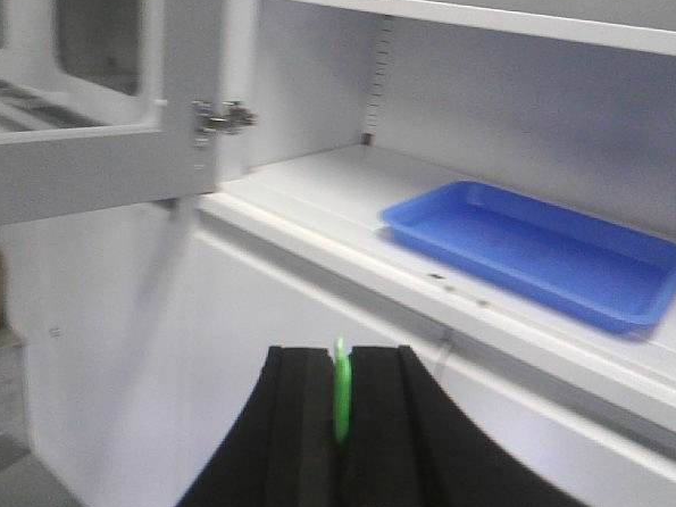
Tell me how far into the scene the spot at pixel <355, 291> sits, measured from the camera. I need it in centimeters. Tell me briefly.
In this image, the depth of the spot at pixel <355, 291> is roughly 67.7 cm.
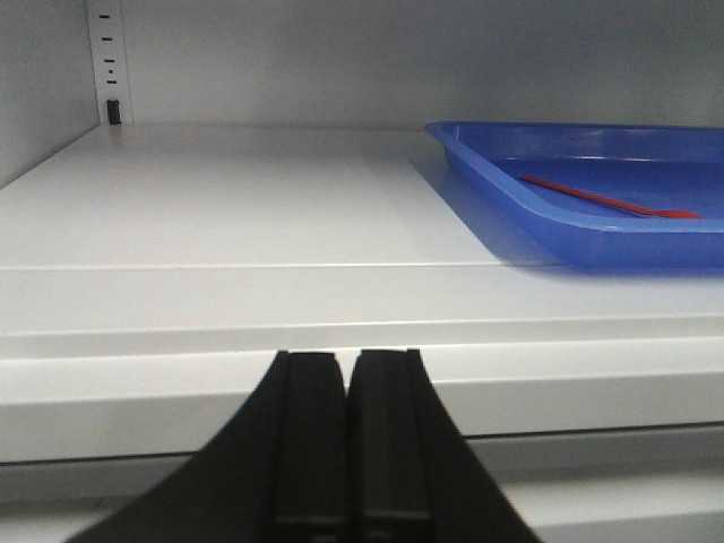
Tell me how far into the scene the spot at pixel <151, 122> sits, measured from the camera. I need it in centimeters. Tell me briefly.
In this image, the depth of the spot at pixel <151, 122> is roughly 57.3 cm.
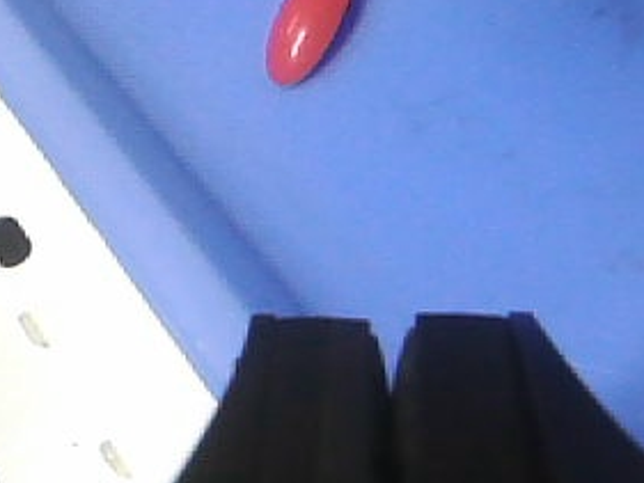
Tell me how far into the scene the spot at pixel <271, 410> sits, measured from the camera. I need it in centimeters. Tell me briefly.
In this image, the depth of the spot at pixel <271, 410> is roughly 9.5 cm.
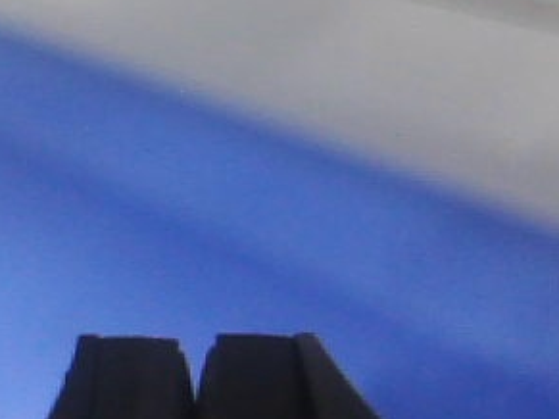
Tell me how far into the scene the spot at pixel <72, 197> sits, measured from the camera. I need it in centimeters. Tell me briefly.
In this image, the depth of the spot at pixel <72, 197> is roughly 30.1 cm.
